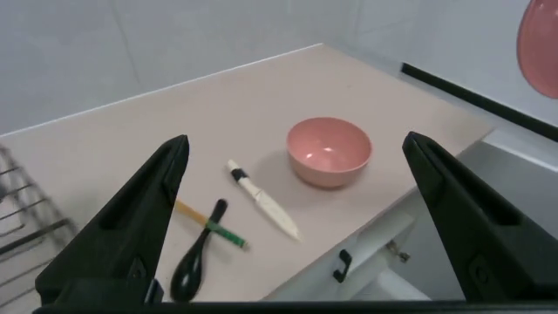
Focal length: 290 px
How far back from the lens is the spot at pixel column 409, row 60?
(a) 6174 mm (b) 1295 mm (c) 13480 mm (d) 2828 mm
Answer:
(b)
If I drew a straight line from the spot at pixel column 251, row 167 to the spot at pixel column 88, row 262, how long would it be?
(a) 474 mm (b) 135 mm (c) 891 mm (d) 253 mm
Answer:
(a)
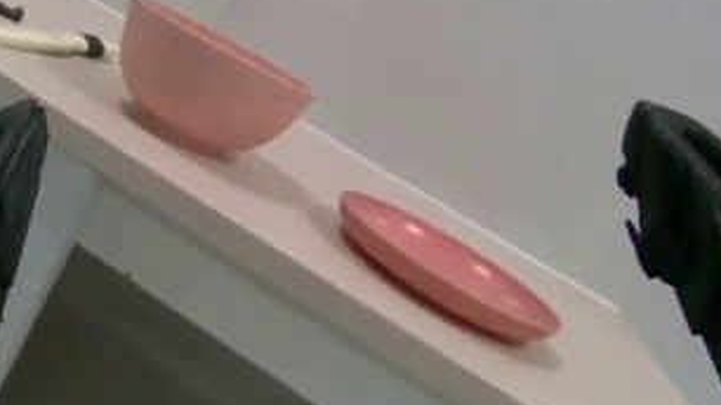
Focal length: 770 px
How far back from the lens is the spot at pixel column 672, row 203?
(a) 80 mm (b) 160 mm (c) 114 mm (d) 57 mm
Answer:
(c)
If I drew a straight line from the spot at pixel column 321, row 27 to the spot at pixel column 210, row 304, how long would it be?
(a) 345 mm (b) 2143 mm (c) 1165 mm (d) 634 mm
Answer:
(d)
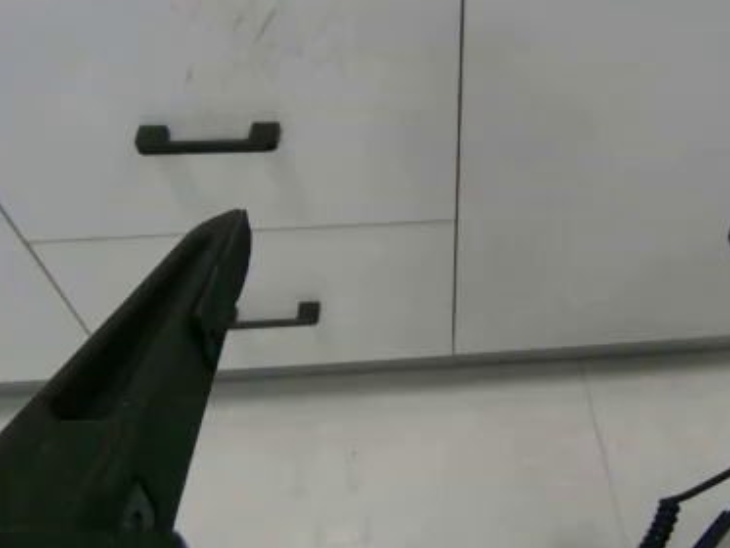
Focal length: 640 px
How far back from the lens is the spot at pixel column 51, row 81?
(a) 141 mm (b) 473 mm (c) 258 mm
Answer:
(b)
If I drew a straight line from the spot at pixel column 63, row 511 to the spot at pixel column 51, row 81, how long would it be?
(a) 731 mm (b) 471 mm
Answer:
(b)
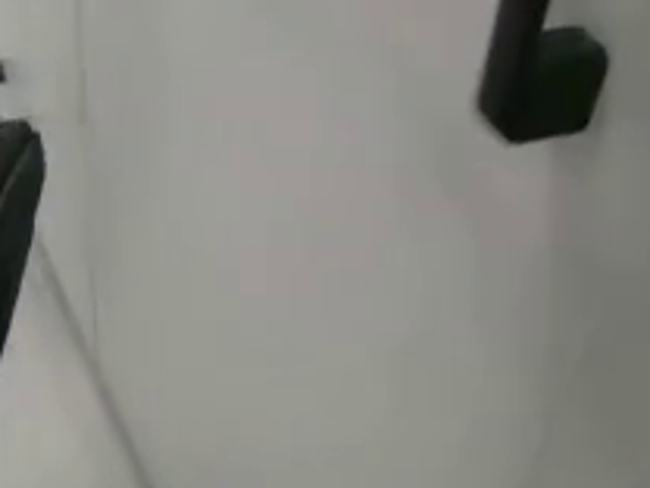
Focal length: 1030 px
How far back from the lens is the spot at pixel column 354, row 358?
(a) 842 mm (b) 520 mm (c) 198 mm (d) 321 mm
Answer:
(d)
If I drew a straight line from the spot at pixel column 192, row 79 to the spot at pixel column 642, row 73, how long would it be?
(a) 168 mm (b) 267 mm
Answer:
(b)
